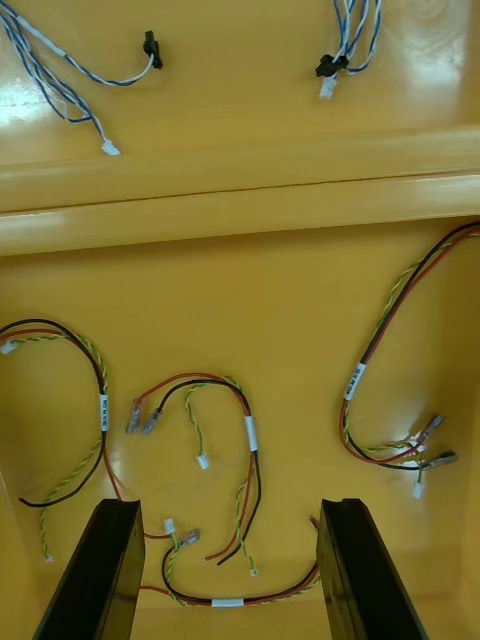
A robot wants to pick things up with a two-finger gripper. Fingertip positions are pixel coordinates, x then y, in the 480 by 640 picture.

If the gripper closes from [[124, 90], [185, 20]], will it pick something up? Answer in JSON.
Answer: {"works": false, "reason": "slips"}

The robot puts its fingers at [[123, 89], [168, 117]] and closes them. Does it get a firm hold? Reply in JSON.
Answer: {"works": false, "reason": "slips"}

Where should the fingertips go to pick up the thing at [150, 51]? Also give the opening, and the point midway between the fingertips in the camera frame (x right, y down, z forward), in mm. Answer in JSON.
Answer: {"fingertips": [[127, 44], [173, 73]], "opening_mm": 24, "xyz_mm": [-37, -120, 180]}

